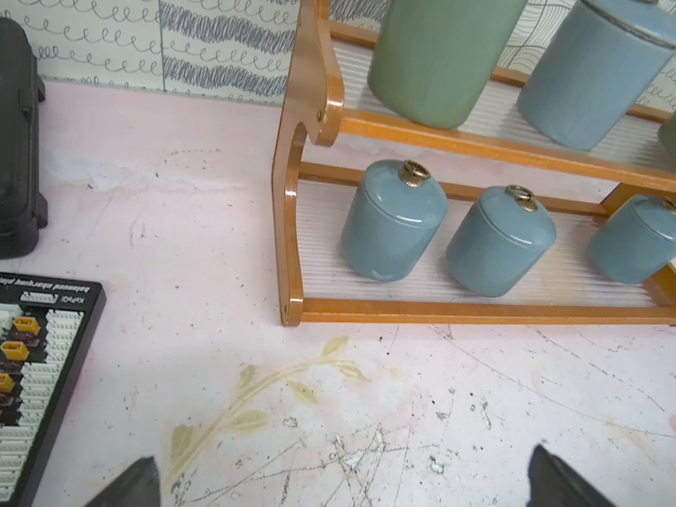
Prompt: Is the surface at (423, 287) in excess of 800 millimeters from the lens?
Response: Nope.

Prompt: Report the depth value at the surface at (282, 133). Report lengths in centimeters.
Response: Somewhere near 36.3 centimeters.

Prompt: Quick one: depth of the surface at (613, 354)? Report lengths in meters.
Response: I'd estimate 0.400 meters.

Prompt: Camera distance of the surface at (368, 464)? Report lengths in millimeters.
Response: 264 millimeters or so.

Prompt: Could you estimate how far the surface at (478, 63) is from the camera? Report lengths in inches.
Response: Close to 9.0 inches.

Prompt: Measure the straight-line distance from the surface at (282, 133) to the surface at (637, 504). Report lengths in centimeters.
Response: About 42.1 centimeters.

